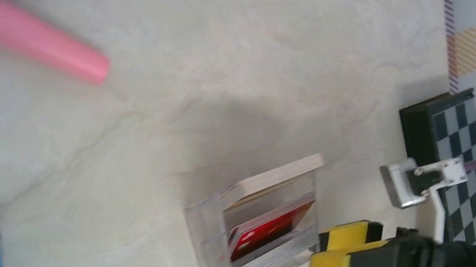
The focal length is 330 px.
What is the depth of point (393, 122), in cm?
49.1
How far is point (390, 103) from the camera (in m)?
0.487
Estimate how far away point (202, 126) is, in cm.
30.0
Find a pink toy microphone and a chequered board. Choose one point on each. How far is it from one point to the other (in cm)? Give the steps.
Pink toy microphone: pixel (25, 34), depth ≈ 20.1 cm
Chequered board: pixel (466, 200), depth ≈ 54.7 cm
Offset across the image ≈ 51.3 cm
Depth offset = 54.7 - 20.1 = 34.6 cm
Total distance = sqrt(offset across the image^2 + depth offset^2) = sqrt(51.3^2 + 34.6^2) = 61.9 cm
